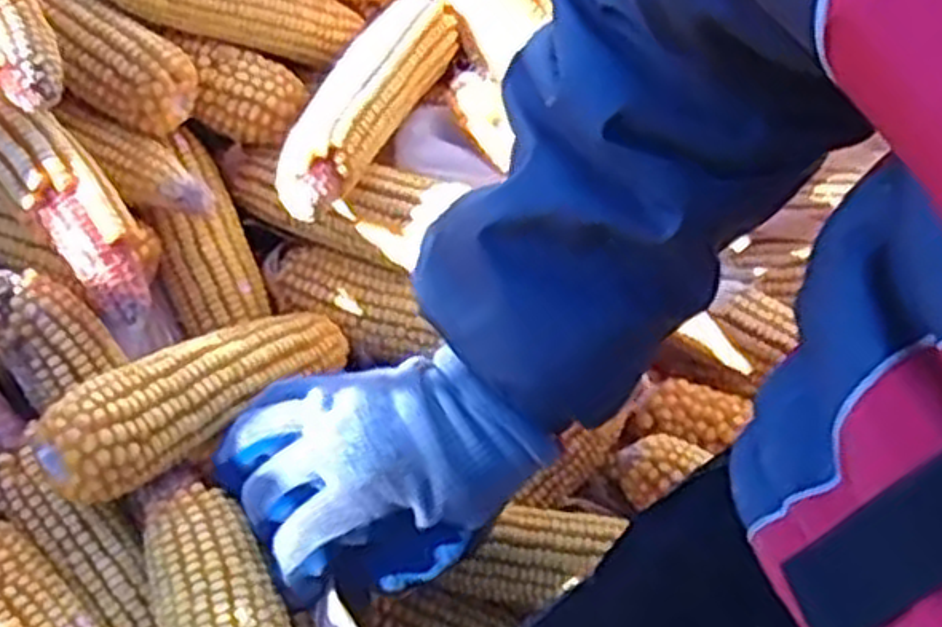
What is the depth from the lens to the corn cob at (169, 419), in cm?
51.7
